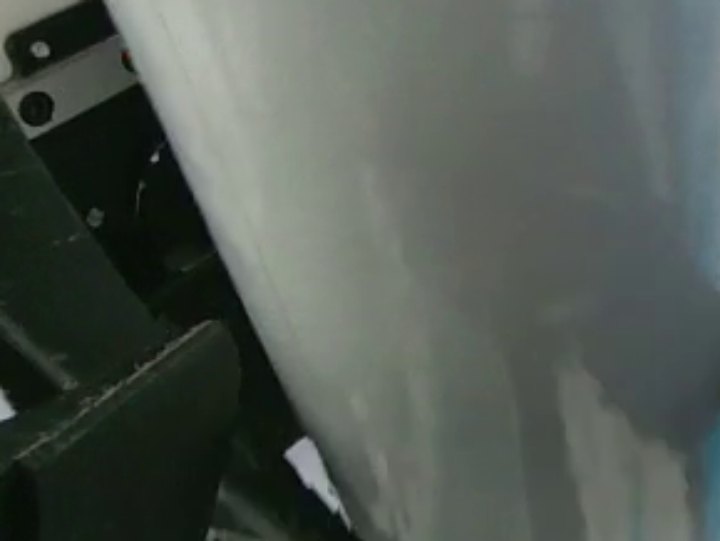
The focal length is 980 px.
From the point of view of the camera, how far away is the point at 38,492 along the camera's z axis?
0.095 m

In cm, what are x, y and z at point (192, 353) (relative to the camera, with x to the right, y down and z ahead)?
(-2.2, 1.1, 13.7)

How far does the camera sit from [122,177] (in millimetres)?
195

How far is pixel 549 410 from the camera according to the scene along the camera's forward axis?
0.367ft

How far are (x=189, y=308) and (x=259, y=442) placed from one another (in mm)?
48

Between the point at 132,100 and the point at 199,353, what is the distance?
0.227 feet

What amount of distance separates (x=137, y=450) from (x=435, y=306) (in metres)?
0.040

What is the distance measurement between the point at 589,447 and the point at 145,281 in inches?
4.23

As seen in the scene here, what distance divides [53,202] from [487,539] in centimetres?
8.4

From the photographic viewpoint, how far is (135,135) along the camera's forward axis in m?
0.193

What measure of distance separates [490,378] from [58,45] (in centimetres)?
11.0

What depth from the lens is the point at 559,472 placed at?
0.391ft

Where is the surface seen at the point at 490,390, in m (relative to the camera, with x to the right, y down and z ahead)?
(0.015, 0.014, 0.110)

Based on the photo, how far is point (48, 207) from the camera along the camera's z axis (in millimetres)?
158

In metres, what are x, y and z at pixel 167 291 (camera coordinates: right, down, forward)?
(-0.036, 0.004, 0.193)

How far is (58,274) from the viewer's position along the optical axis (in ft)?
0.518

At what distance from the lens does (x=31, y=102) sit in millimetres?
176

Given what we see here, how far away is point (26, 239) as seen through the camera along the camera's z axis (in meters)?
0.156
